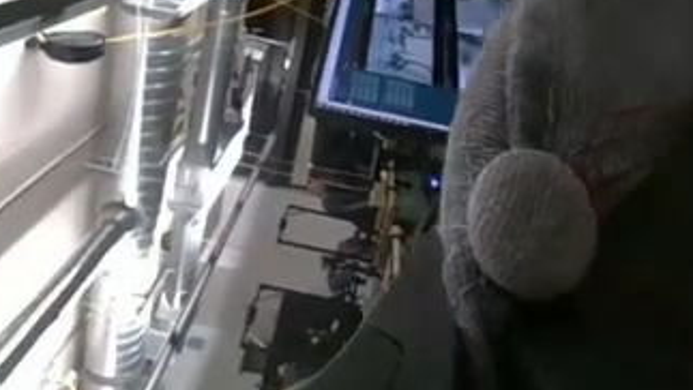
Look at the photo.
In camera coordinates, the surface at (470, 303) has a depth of 0.08 m.
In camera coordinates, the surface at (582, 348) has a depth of 0.07 m.
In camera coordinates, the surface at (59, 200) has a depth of 4.33 m.
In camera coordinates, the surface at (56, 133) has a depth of 4.16 m.
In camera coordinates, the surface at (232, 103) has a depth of 4.97 m.
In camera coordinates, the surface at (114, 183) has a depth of 4.72 m.
